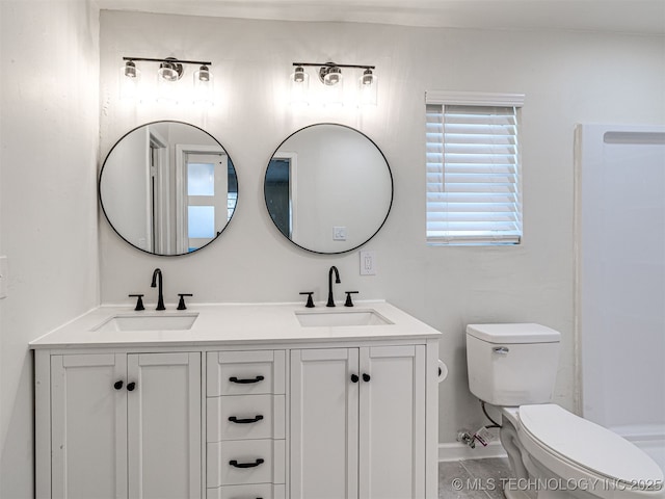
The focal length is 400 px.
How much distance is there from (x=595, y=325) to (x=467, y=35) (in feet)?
5.71

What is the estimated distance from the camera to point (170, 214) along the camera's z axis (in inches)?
79.2

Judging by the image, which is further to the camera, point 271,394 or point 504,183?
point 504,183

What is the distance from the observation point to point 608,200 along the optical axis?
2.21 meters

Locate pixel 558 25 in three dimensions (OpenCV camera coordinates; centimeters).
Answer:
(123, -122, 218)

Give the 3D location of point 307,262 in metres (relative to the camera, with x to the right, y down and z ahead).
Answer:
(-0.13, 0.07, 2.10)

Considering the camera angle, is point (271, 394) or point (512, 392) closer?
point (271, 394)

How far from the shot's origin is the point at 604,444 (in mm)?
1500

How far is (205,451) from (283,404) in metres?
0.32

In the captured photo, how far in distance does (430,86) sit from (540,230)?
998mm

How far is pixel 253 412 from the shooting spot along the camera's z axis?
1468 millimetres

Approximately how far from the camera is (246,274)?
81.4 inches

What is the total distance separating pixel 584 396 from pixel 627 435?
1.05ft

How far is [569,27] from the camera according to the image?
7.20 ft

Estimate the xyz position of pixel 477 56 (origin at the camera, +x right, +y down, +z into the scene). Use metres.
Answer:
(0.79, -1.05, 2.18)

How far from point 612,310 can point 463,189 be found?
3.49 ft

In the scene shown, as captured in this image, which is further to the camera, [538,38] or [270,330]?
[538,38]

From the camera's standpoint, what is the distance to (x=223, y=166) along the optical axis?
6.67 ft

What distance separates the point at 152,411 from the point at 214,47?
67.7 inches

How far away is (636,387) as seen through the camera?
7.28ft

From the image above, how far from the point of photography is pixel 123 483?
1.41 meters
